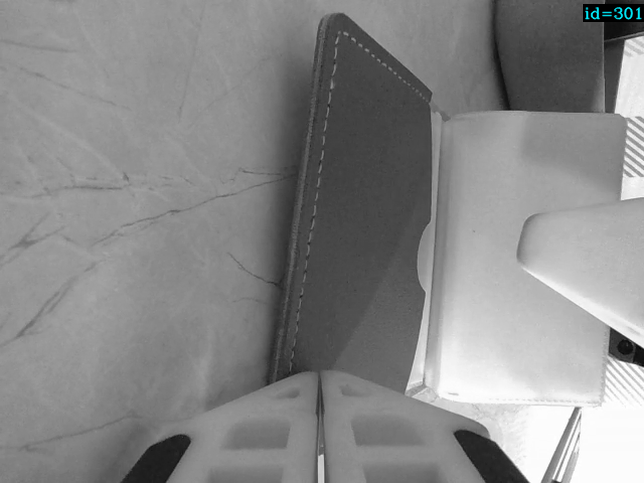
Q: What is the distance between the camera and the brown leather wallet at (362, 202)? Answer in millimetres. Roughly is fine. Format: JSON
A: {"estimate_mm": 99}
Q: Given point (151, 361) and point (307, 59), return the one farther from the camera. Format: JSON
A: {"estimate": "point (307, 59)"}
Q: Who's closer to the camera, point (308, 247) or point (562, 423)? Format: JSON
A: {"estimate": "point (308, 247)"}
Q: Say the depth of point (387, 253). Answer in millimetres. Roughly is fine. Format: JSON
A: {"estimate_mm": 111}
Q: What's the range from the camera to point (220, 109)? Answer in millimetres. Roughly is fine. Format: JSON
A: {"estimate_mm": 76}
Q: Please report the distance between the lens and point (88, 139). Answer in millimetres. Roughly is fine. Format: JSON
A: {"estimate_mm": 58}
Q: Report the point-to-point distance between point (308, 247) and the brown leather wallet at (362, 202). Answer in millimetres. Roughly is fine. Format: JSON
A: {"estimate_mm": 21}
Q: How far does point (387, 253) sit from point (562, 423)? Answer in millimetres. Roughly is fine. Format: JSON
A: {"estimate_mm": 508}
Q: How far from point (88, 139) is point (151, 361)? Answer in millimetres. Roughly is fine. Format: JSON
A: {"estimate_mm": 38}
